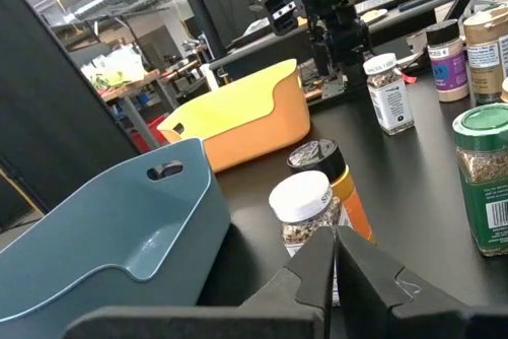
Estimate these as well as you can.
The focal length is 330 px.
Question: Give the vertical distance between the gripper's pointing direction and the green-lidded jar @ (489, 126) in the hand-mounted camera view. Answer in a sentence.
Answer: In the wrist view, the vertical jog that puts the tool tip in line with the green-lidded jar @ (489, 126) is 0.7 in up.

Question: Is the white lid @ (302, 194) less than 11 in from where the fingers end? Return a boolean.
Answer: true

Question: Is the green-lidded jar @ (489, 126) right of the gripper or left of it? Answer in a sentence.
Answer: Relative to the gripper, the green-lidded jar @ (489, 126) is on the right.

Question: how far to the white-lidded spice jar @ (385, 82) from gripper tips in each direction
Answer in a sentence.
Answer: The fingertips will meet the white-lidded spice jar @ (385, 82) after a gripper-frame move of 4.0 in to the right, 1.2 in up and 14.8 in forward.

Question: How far ahead, along the approach direction, is the green-lidded jar @ (489, 126) from the gripper fingers? Answer in a sentence.
Answer: The approach-axis offset between the TCP and the green-lidded jar @ (489, 126) is 4.3 in.

